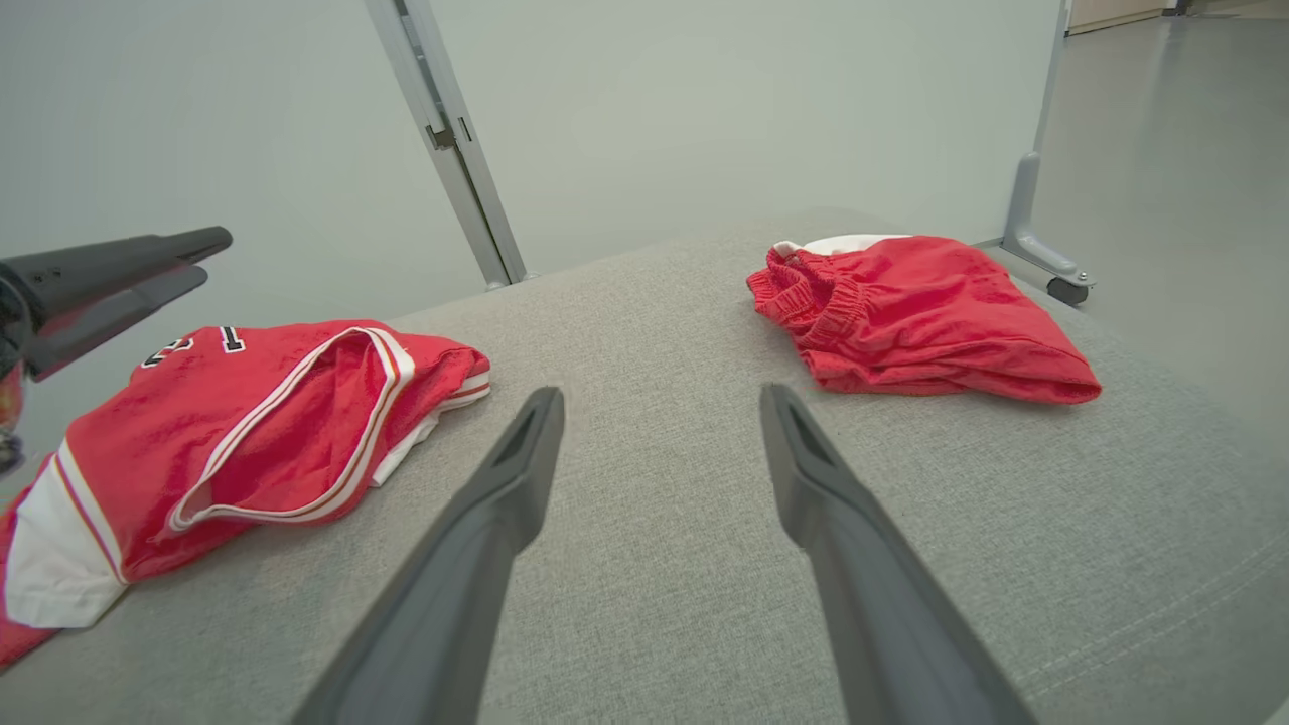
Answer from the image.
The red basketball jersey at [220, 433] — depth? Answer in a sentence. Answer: The red basketball jersey at [220, 433] lies at roughly 11.9 inches from the camera.
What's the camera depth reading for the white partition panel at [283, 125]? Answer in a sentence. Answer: The camera sees the white partition panel at [283, 125] at a depth of 27.3 inches.
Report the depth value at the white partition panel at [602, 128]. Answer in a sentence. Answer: By my estimate, the white partition panel at [602, 128] is 30.8 inches from the camera.
